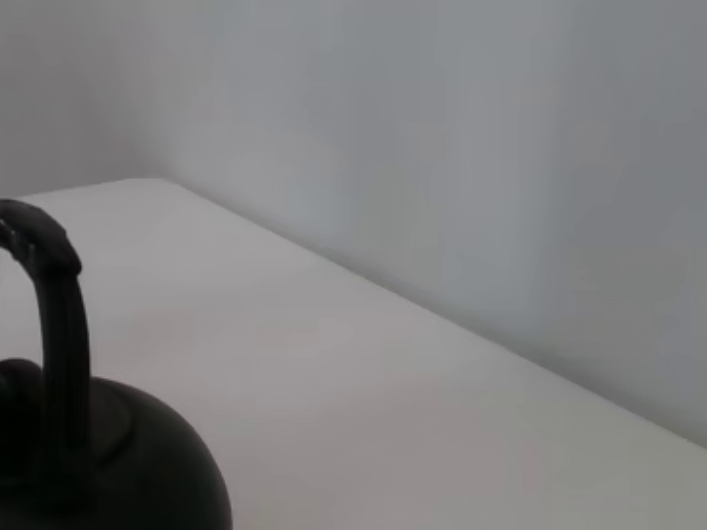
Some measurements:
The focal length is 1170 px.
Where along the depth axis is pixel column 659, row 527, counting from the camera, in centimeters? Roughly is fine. 46 cm
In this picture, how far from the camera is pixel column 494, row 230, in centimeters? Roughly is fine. 60 cm
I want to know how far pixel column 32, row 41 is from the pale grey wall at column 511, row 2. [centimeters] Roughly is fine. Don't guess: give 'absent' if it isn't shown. 60 cm
